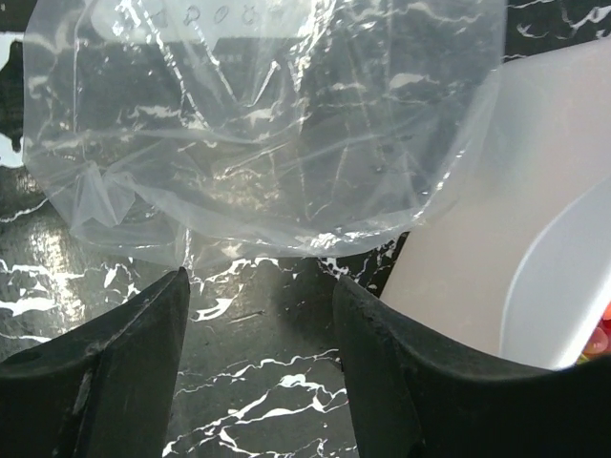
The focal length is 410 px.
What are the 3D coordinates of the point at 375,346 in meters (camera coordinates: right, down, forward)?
(0.016, 0.027, 0.095)

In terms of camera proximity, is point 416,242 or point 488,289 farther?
point 416,242

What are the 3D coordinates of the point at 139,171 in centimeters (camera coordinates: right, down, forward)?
(-9.4, -3.3, 22.6)

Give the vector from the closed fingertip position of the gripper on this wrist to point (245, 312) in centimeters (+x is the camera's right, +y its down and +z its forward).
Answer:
(-2.4, 3.6, 12.9)

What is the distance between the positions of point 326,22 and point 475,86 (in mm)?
118

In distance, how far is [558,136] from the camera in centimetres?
21.3

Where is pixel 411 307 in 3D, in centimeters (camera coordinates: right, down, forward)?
(6.7, 5.0, 26.9)

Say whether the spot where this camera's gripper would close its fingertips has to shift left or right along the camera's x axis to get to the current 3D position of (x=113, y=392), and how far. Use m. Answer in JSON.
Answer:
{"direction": "left", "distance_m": 0.022}

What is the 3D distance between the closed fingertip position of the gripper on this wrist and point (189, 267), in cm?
11.9

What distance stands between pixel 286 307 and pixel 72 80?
7.52 inches

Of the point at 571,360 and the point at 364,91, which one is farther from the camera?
the point at 364,91

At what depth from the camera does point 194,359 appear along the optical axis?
0.887 feet

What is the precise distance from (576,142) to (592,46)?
0.221ft

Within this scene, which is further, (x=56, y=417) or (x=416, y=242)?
(x=416, y=242)

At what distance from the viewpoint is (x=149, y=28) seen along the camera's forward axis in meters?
0.21

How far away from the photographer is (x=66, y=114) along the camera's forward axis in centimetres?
20.5

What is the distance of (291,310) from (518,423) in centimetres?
24.7

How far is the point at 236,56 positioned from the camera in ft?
0.76

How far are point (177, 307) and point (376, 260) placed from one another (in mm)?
198

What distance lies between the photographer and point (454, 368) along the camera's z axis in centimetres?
7.1

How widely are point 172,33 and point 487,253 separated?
0.20 meters

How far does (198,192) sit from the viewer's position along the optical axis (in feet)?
0.80

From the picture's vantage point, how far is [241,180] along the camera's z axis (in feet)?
0.83

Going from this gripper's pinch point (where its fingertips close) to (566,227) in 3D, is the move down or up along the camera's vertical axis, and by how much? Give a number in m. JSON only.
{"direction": "up", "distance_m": 0.021}

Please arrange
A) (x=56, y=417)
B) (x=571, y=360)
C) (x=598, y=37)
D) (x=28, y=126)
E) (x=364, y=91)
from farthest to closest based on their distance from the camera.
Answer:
(x=598, y=37) → (x=364, y=91) → (x=28, y=126) → (x=571, y=360) → (x=56, y=417)

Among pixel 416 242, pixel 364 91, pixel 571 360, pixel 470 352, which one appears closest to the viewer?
pixel 470 352

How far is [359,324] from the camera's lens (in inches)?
4.35
